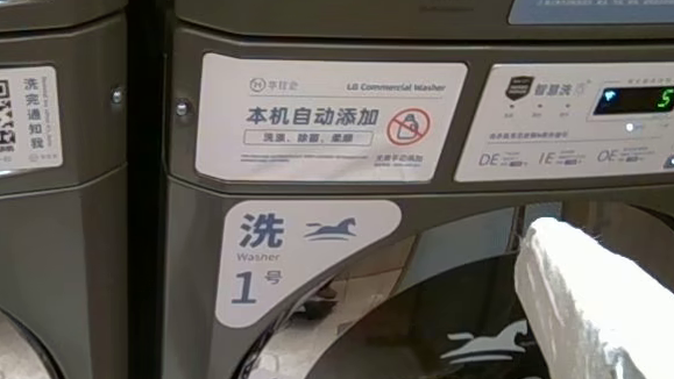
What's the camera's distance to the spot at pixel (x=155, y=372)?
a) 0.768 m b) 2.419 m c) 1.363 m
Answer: a
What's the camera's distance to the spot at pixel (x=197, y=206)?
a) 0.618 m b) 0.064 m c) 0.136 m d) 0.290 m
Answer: a
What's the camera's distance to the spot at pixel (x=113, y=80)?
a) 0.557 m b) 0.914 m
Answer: a
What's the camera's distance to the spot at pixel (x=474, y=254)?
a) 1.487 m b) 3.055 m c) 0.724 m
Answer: c
